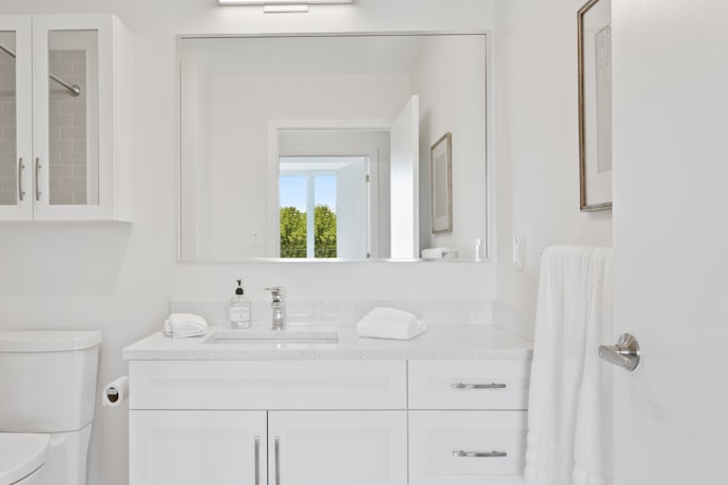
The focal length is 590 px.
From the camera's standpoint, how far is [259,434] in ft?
5.77

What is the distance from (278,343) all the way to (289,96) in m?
0.99

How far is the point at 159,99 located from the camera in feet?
7.75

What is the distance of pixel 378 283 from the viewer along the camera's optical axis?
243 centimetres

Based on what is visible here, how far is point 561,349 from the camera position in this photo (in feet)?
5.10

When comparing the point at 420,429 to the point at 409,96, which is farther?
the point at 409,96

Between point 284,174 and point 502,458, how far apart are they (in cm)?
132

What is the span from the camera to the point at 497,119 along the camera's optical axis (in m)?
2.44

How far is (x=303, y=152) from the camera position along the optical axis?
2385mm

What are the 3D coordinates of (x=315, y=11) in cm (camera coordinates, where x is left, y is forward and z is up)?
(20, 242, 94)

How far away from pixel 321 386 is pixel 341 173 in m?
0.95

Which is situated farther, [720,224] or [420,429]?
[420,429]

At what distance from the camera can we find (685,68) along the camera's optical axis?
897mm

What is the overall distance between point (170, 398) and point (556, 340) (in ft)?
3.70

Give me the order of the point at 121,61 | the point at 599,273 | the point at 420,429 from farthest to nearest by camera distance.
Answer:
the point at 121,61, the point at 420,429, the point at 599,273

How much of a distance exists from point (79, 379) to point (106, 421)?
1.03ft

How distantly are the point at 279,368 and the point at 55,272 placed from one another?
3.82 feet

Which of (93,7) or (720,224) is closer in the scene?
(720,224)

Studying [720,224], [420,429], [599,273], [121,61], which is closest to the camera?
[720,224]

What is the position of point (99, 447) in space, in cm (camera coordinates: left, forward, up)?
(108, 230, -84)

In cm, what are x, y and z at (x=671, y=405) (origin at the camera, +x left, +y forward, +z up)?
(-45, 91, -24)

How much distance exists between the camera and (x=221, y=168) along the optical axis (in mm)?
2367

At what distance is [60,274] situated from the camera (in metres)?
2.31
